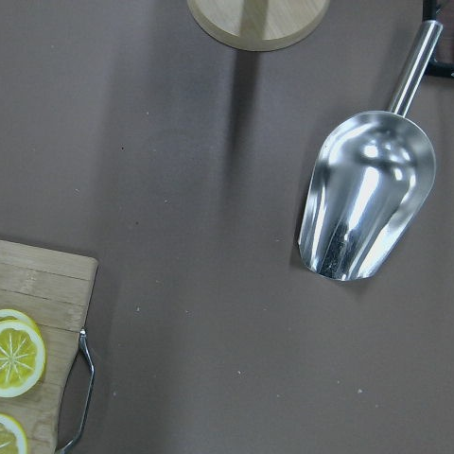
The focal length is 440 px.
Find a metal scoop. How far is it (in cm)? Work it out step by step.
Pixel: (373, 179)
Opposite edges: (342, 123), (431, 184)
Span in the image = sqrt((431 - 342)**2 + (184 - 123)**2) = 108 px
Real span ~ 9.0 cm
Depth = focal length * real span / span in the image = 440 * 9.0 / 108 = 36.7 cm
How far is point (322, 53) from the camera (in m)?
0.440
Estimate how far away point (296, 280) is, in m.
0.394
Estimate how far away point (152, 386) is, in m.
0.378
